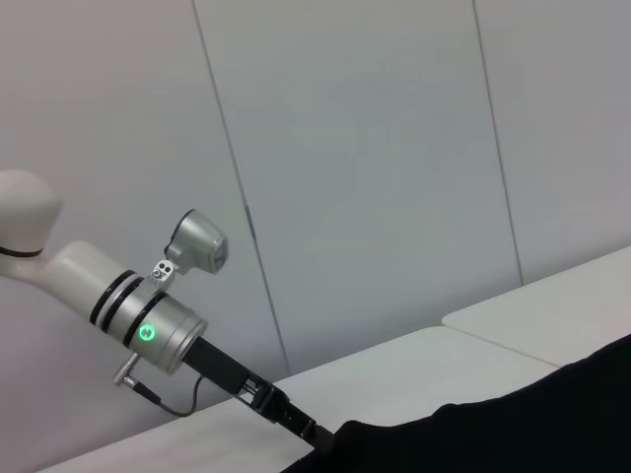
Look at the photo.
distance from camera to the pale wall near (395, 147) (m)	0.853
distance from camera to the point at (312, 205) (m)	0.826
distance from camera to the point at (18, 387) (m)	0.722
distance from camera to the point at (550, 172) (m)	0.935
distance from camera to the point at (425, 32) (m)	0.844
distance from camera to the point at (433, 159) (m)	0.873
